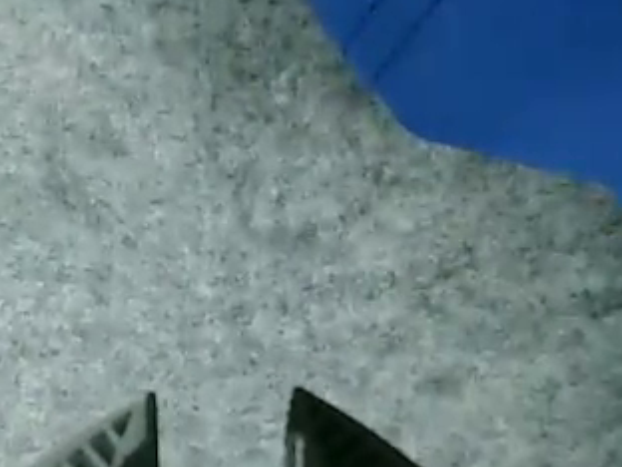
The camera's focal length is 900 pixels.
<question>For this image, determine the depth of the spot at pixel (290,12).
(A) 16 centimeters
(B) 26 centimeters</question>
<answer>A</answer>
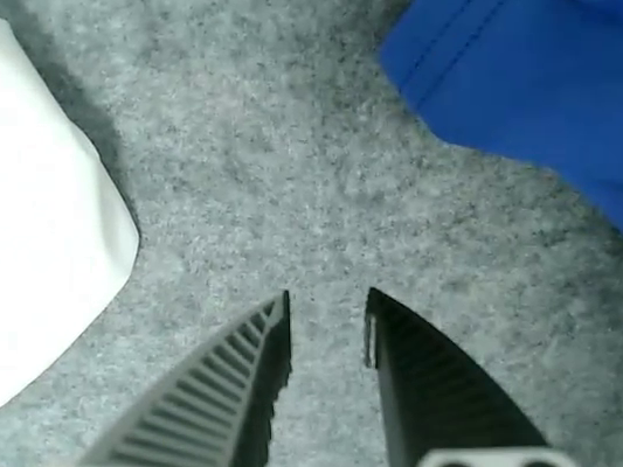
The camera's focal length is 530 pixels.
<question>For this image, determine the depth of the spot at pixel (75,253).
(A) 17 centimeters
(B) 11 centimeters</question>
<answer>A</answer>
